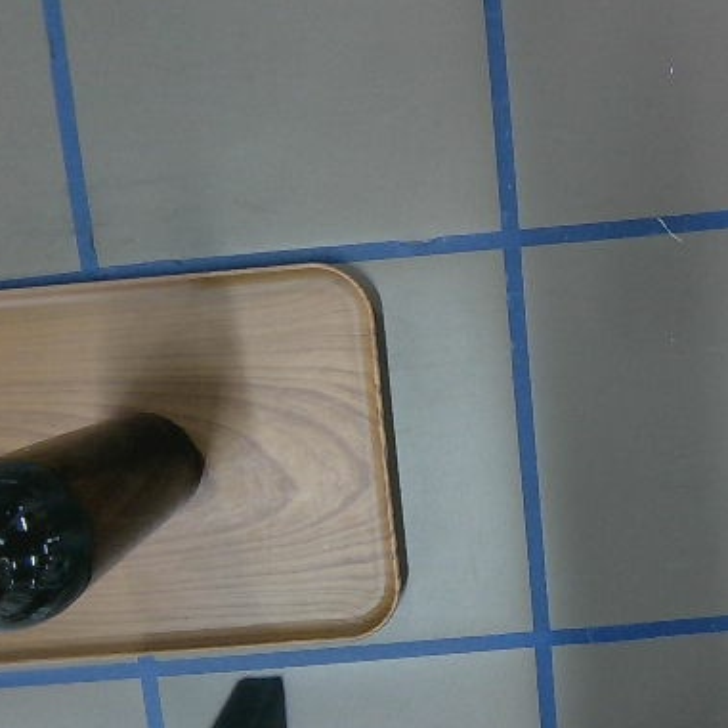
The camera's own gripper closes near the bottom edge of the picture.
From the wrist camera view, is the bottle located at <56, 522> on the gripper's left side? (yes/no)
yes
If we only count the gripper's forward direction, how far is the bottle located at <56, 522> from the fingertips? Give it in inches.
7.9 in
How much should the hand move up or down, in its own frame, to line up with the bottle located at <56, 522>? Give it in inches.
down by 0.9 in
